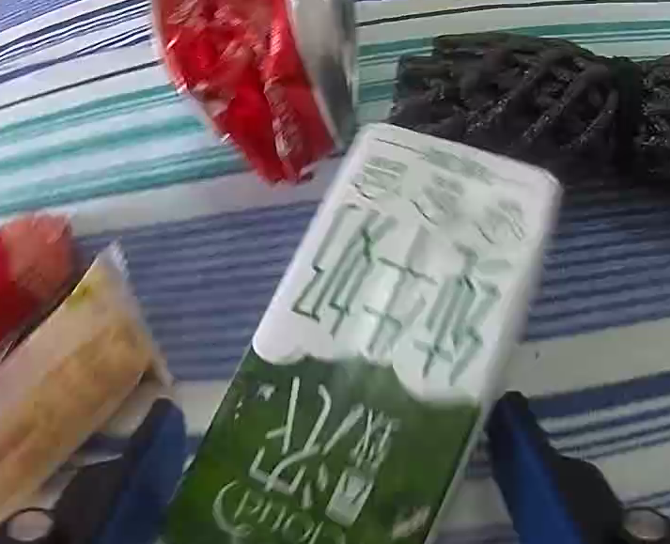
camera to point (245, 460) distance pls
About 10.0 centimetres.
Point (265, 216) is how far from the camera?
About 17.2 centimetres.
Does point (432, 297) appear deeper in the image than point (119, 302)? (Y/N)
N.
